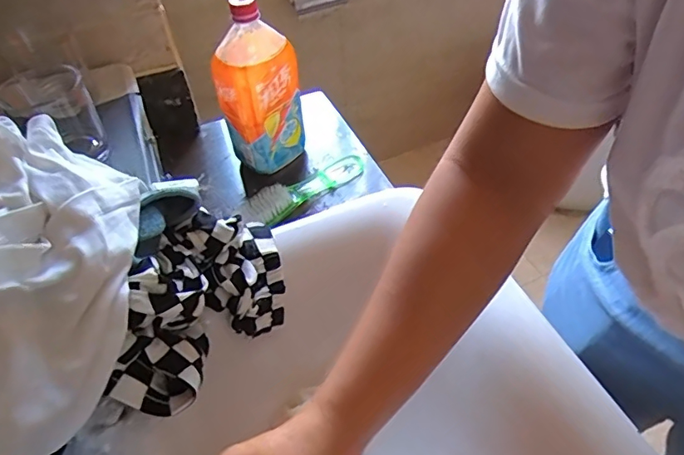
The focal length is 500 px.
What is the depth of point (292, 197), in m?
0.624
